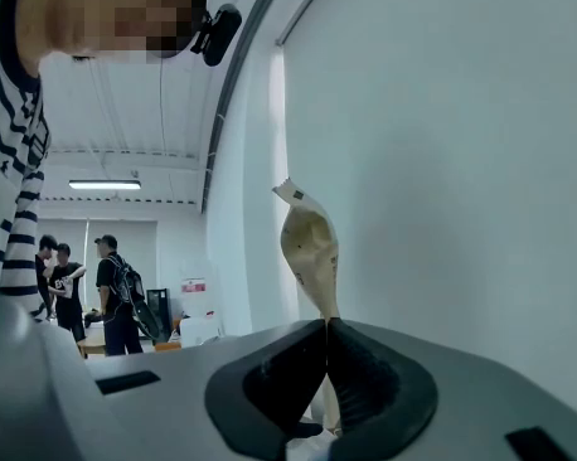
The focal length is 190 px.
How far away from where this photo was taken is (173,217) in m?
3.88

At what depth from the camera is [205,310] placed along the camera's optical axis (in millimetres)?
1411

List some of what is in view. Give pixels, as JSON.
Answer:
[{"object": "white ribbed ceiling", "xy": [140, 116]}, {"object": "lit strip light", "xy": [101, 185]}]

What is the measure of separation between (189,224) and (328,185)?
4.12 m

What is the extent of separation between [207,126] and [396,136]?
2.10m

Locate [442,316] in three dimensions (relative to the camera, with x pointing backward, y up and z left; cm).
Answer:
(-21.5, -13.6, -22.5)

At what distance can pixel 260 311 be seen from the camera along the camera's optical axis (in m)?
0.59

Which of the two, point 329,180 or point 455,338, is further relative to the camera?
point 329,180

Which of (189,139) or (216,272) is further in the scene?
(189,139)

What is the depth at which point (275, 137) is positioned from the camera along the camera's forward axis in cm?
77.1

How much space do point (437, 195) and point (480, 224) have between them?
0.258ft

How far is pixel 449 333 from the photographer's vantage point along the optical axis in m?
0.20

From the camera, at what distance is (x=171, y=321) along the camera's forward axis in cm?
311.6

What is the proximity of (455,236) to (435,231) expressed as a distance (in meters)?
0.03

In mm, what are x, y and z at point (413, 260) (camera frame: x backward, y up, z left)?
(-267, -51, -203)

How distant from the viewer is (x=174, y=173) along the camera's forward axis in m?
2.88

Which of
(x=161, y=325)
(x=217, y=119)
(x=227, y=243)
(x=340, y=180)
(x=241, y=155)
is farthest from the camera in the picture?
(x=161, y=325)

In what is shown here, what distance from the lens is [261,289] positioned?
0.61m
